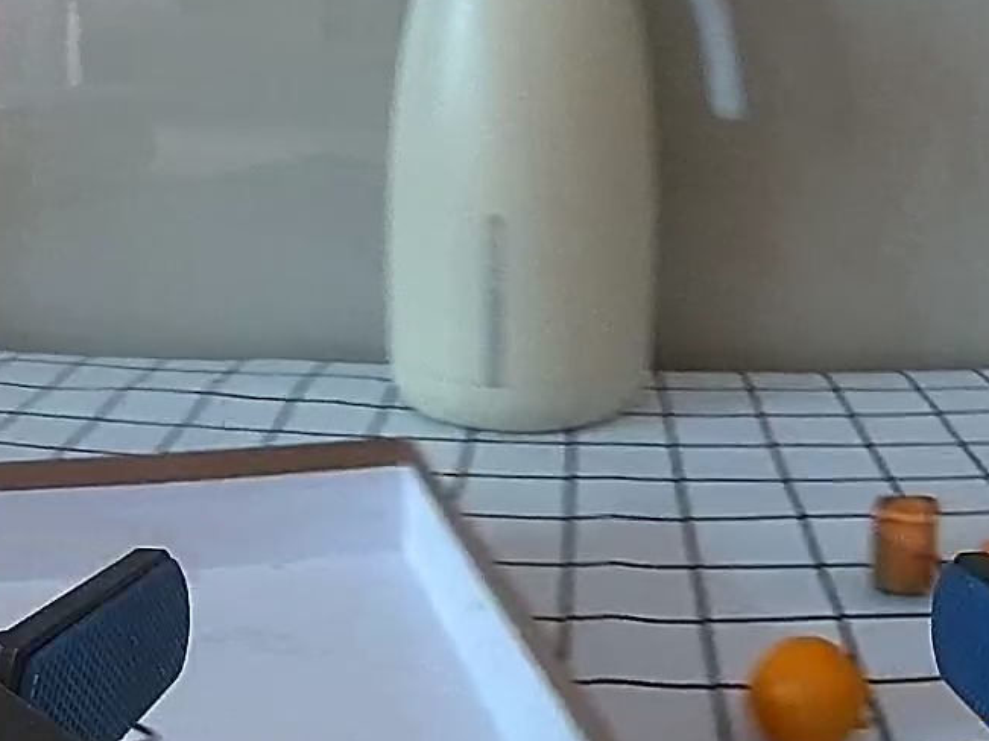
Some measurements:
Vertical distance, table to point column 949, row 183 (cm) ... 10.5
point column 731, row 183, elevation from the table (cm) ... 10.1
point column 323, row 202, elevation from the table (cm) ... 8.6
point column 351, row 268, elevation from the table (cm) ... 4.7
